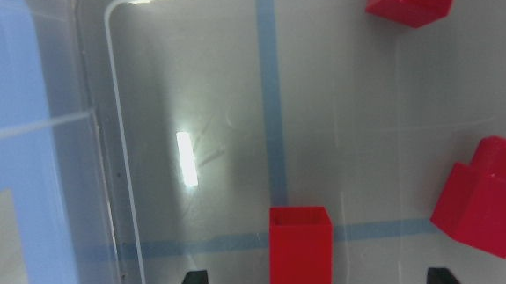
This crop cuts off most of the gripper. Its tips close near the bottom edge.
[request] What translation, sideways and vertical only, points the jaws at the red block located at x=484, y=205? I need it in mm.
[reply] right by 85 mm; up by 19 mm
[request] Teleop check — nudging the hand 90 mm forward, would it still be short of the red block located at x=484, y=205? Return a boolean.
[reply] false
